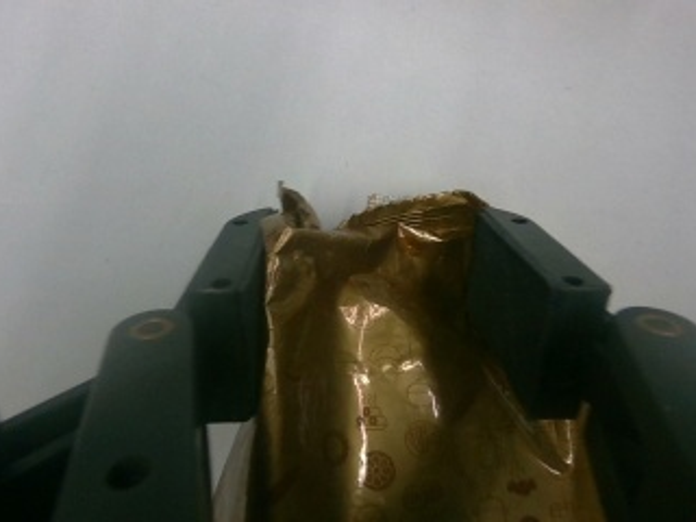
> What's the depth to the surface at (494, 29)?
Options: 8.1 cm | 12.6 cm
12.6 cm
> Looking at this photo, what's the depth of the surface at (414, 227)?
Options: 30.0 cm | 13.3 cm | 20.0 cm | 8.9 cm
8.9 cm
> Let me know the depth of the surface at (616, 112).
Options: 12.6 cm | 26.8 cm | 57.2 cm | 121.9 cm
12.6 cm
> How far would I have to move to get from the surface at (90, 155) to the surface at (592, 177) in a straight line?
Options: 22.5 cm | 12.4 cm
12.4 cm
